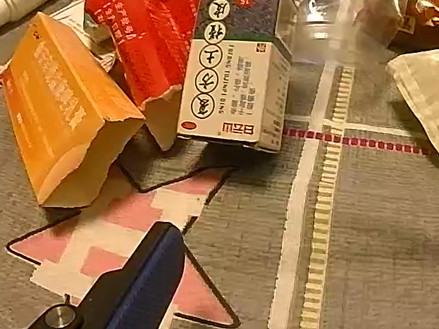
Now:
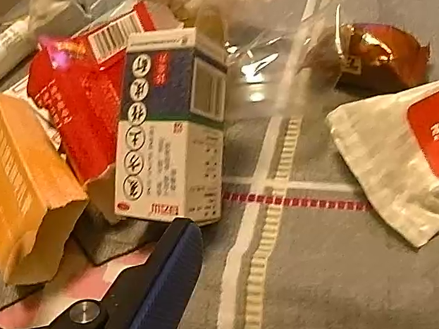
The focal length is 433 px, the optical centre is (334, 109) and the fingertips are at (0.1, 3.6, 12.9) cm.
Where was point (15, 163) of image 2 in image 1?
[65, 78]
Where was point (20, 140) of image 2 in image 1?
[71, 57]
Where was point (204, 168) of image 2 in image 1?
[276, 95]
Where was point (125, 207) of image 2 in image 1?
[191, 126]
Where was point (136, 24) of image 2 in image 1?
out of view
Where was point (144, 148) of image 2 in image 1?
[220, 66]
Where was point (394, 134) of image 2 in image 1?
out of view
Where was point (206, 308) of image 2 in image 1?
[269, 236]
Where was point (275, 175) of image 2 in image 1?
[332, 116]
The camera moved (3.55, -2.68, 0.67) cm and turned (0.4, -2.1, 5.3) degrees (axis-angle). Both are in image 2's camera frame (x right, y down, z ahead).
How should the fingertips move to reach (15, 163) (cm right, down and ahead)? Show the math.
In image 1: (65, 78)
Lens distortion: too large to triangulate
Depth ≈ 15.9 cm
Right of the camera ≈ -14.7 cm
Down from the camera ≈ 2.5 cm
Offset = (right, down, depth) - fingertips = (-14.7, 2.5, 15.9) - (0.1, 3.6, 12.9) = (-14.8, -1.1, 3.0) cm
Between the fingers? no
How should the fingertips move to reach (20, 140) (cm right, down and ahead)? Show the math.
In image 1: (71, 57)
Lens distortion: too large to triangulate
Depth ≈ 16.7 cm
Right of the camera ≈ -15.0 cm
Down from the camera ≈ 1.5 cm
Offset = (right, down, depth) - fingertips = (-15.0, 1.5, 16.7) - (0.1, 3.6, 12.9) = (-15.1, -2.1, 3.8) cm
Between the fingers? no
